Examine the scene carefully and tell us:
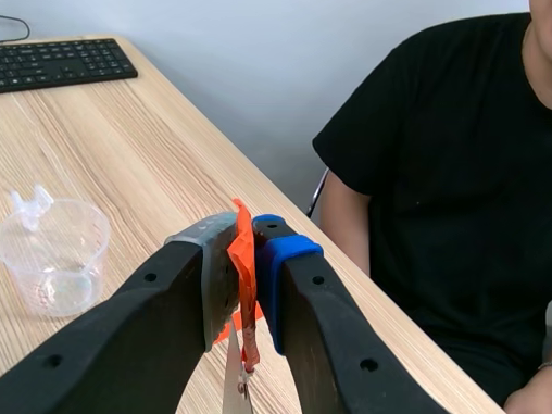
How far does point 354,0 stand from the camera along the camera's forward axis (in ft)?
2.558

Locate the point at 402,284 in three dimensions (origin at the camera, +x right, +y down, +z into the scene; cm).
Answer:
(20.2, 12.3, 67.0)

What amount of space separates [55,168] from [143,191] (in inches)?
4.61

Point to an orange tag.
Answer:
[243,272]

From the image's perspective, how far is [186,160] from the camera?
0.632 metres

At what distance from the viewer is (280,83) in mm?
897

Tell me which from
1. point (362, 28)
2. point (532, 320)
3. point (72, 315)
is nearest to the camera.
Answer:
point (72, 315)

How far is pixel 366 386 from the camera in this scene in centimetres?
6.0

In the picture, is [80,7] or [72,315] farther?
[80,7]

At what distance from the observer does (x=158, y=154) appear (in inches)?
24.72

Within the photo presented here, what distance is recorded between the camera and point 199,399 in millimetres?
391

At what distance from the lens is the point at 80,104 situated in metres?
0.670

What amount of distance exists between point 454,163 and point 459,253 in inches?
5.37

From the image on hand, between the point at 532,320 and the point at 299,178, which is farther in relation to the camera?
the point at 299,178

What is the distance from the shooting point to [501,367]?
0.652m

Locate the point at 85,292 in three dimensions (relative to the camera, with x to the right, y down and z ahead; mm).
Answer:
(-179, 81, 401)

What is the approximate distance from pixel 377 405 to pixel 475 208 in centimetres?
60.3

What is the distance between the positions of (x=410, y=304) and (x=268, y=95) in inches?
20.43
